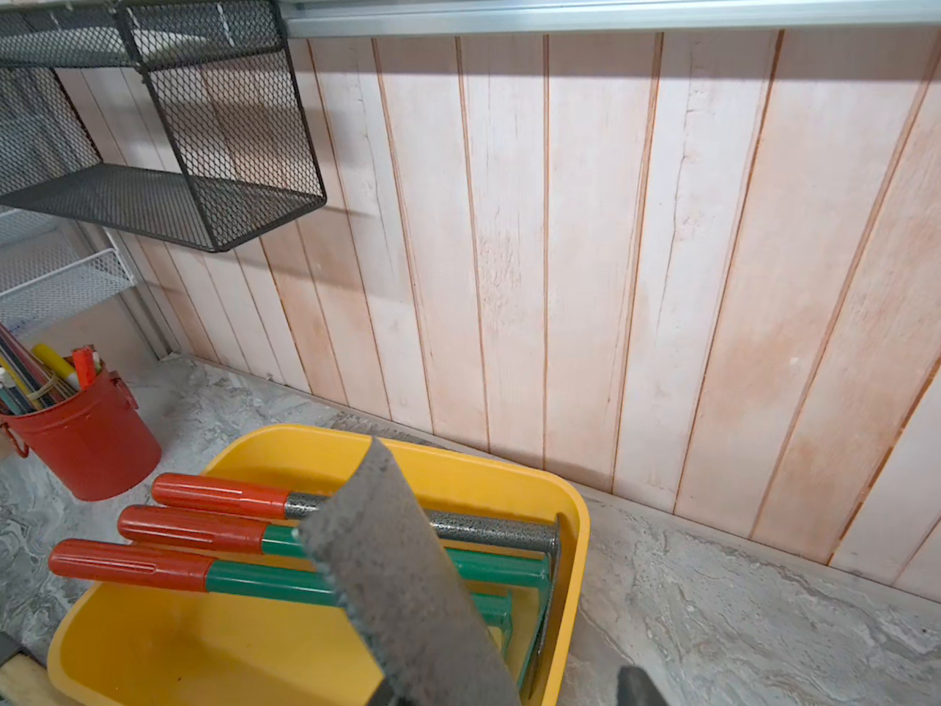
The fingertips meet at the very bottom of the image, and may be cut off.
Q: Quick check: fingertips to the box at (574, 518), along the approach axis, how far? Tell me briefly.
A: Looks like 26.3 cm.
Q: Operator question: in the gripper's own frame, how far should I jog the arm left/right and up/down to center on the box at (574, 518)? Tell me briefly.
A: You'd move 4.3 cm to the right and 16.0 cm down.
